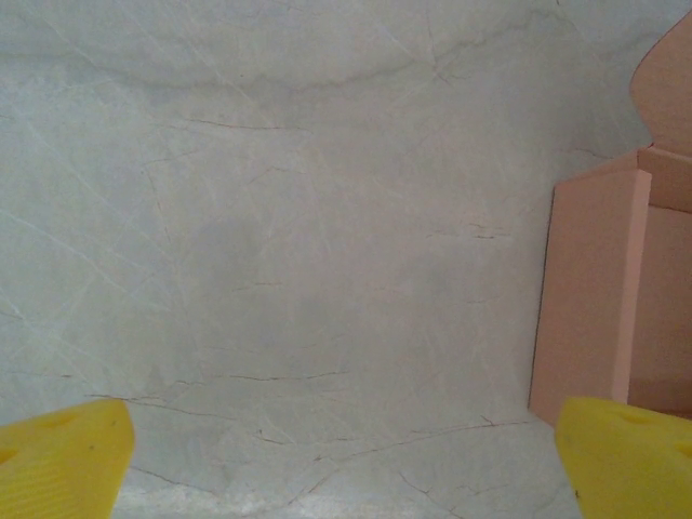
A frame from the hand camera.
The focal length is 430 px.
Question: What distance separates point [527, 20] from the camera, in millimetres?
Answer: It's about 182 millimetres away.

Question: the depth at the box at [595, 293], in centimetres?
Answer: Roughly 15.7 centimetres from the viewpoint.

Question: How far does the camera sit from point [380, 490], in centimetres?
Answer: The depth is 16.7 centimetres.

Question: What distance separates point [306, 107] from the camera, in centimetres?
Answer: Somewhere near 15.6 centimetres.

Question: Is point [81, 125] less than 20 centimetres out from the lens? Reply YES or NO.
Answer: YES

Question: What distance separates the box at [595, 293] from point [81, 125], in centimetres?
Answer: 18.9 centimetres or so.

